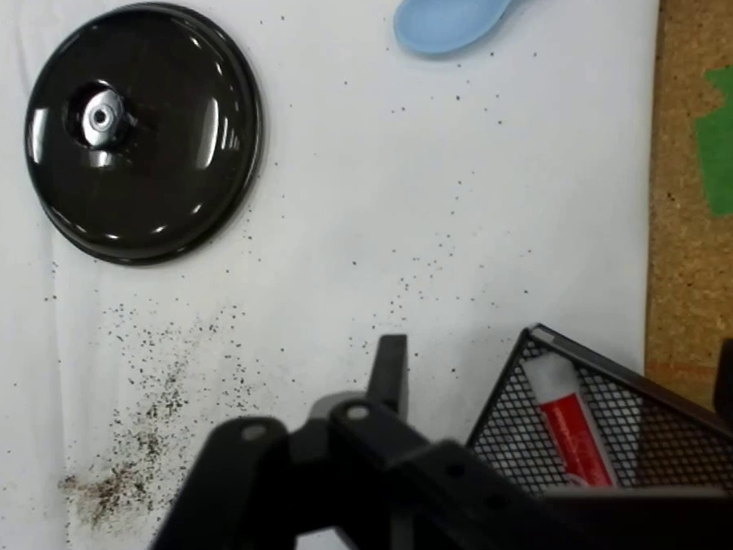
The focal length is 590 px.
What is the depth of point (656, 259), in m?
0.240
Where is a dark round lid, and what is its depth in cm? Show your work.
Position in the image: (143, 134)
Edges: (29, 174), (259, 94)
Size in the image = √((259 - 29)² + (174 - 94)²) = 244 px
Real size ≈ 11.8 cm
Depth = focal length × real size / size in the image = 590 × 11.8 / 244 = 28.5 cm
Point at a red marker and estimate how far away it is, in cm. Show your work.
Position in the image: (577, 437)
Edges: (549, 430), (590, 414)
Size in the image = √((590 - 549)² + (430 - 414)²) = 44 px
Real size ≈ 1.6 cm
Depth = focal length × real size / size in the image = 590 × 1.6 / 44 = 21.5 cm
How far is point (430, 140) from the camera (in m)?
0.254
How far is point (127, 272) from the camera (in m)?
0.281
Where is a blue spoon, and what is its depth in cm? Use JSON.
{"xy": [448, 20], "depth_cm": 25.0}
